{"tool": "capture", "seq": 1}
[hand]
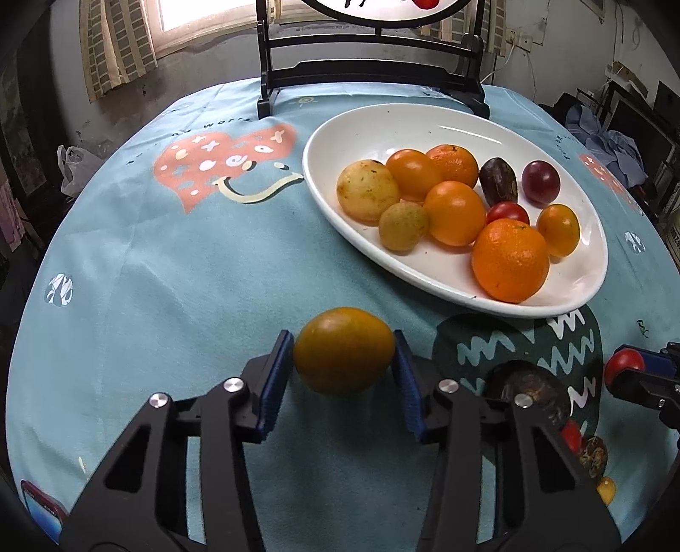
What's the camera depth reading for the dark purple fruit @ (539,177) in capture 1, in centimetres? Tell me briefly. 16.3 cm or so.
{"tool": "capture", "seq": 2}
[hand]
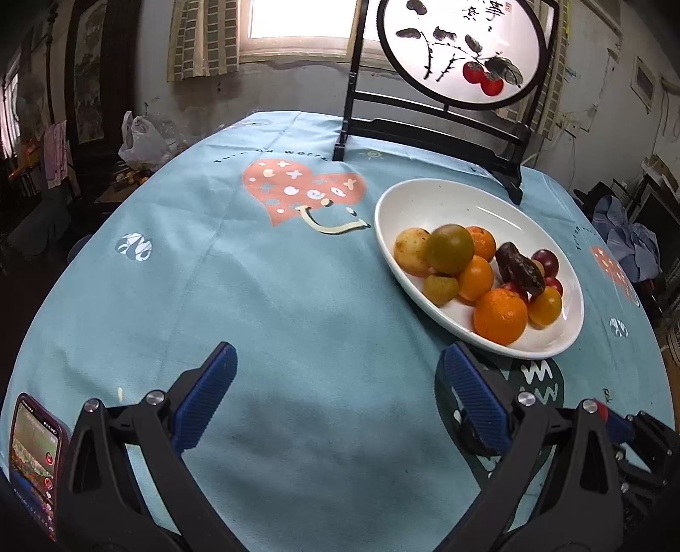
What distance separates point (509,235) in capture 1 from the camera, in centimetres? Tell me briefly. The camera is 10.9 cm from point (509,235) in capture 1.
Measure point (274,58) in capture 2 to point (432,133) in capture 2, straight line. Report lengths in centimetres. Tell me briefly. It's about 83.9 cm.
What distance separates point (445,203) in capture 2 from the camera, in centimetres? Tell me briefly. Its depth is about 31.7 cm.
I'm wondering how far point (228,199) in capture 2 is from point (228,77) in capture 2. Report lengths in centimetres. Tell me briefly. ~102.2 cm
